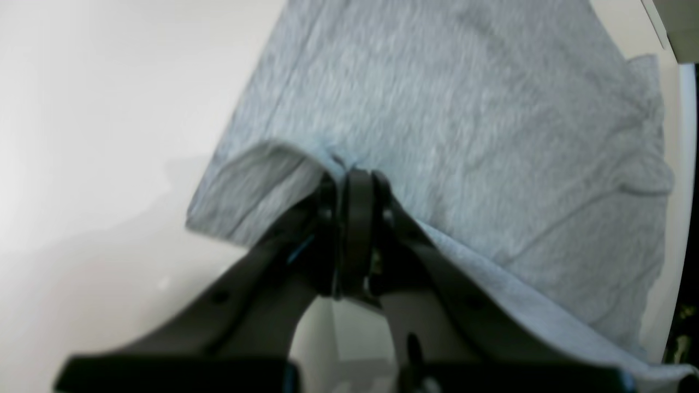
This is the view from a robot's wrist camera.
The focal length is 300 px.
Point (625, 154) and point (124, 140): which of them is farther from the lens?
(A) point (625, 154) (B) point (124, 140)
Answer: (A) point (625, 154)
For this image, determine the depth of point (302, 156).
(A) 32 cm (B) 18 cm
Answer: (B) 18 cm
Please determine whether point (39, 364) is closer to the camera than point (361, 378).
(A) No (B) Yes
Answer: (B) Yes
